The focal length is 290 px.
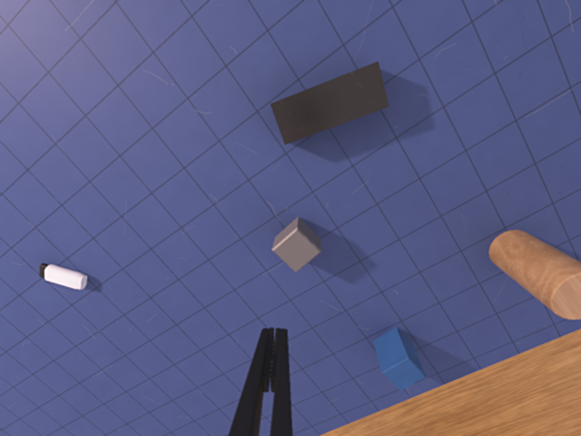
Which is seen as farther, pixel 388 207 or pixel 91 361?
pixel 91 361

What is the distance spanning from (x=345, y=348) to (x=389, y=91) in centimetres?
24.6

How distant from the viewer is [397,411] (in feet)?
4.62

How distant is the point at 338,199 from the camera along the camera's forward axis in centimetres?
25.1

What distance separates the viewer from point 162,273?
0.941ft

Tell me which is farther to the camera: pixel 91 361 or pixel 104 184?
pixel 91 361

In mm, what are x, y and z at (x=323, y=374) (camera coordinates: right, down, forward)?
(36, 170, 317)

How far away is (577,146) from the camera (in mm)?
225

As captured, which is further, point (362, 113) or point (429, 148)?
point (429, 148)

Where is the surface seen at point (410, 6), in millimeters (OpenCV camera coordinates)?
(83, -145, 201)

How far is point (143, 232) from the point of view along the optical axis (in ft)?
0.89

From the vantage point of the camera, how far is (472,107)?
22.0 centimetres

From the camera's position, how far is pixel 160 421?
1.176 feet

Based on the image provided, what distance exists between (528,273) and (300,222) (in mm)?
172

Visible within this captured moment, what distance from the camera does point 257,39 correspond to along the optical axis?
214 mm

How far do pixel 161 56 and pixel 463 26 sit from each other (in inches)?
8.64

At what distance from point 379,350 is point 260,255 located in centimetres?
14.6
